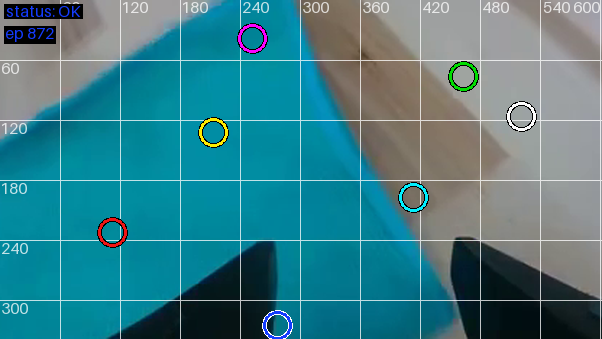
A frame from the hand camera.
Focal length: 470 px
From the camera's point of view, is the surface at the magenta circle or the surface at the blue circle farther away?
the surface at the magenta circle
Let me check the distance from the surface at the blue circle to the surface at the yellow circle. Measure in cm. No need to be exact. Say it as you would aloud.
seven centimetres
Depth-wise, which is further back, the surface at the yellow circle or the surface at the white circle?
the surface at the yellow circle
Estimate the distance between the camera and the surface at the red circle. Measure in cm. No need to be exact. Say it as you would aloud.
sixteen centimetres
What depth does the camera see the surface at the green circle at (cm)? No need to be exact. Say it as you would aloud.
fifteen centimetres
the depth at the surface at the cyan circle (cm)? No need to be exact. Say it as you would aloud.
fourteen centimetres
